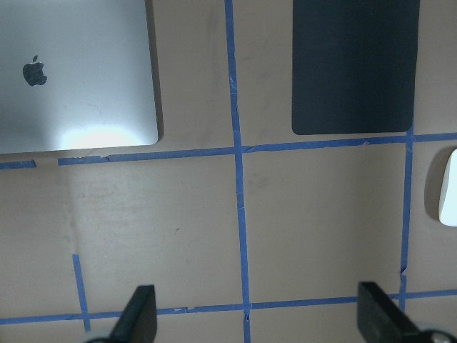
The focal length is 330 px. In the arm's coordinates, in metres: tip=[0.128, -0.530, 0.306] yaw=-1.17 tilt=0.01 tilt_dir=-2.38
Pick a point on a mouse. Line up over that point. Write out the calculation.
Mouse: at (446, 214)
Where the gripper would land: (237, 185)
Error right in the image ~ 0.292 m
Error up in the image ~ -0.049 m
Image right, in the arm's axes = (cos(yaw), sin(yaw)) = (cos(-1.17), sin(-1.17)) = (0.390, -0.921)
Image up, in the arm's axes = (-sin(yaw), cos(yaw)) = (0.921, 0.390)
Move = error right * image right + error up * image up = 0.292 * (0.390, -0.921) + (-0.049) * (0.921, 0.390) = (0.069, -0.288) m
Target = tip + move = (0.128, -0.530) + (0.069, -0.288) = (0.197, -0.818) m
Distance to move = sqrt(0.069**2 + (-0.288)**2) = 0.296 m
Lined up already (within 0.02 m)? 0.296 >= 0.02, so no
